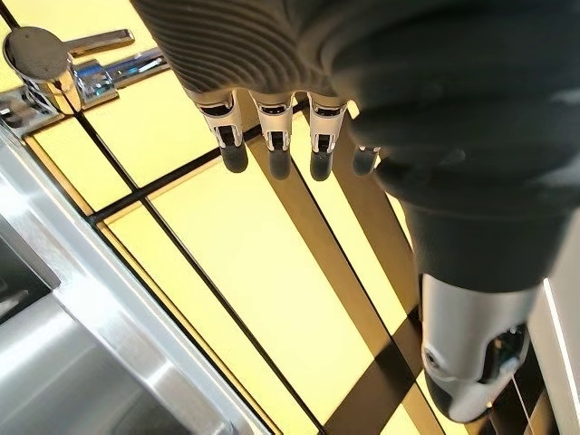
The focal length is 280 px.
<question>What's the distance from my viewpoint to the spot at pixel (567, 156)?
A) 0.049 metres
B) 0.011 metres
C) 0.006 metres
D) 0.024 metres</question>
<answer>A</answer>
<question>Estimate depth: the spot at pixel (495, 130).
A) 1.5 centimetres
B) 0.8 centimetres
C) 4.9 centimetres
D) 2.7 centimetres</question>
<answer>C</answer>
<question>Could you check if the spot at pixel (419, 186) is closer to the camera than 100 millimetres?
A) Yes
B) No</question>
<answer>A</answer>
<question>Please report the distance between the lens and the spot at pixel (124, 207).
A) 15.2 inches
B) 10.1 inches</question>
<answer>A</answer>
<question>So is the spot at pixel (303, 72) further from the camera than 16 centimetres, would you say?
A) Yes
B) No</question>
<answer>B</answer>
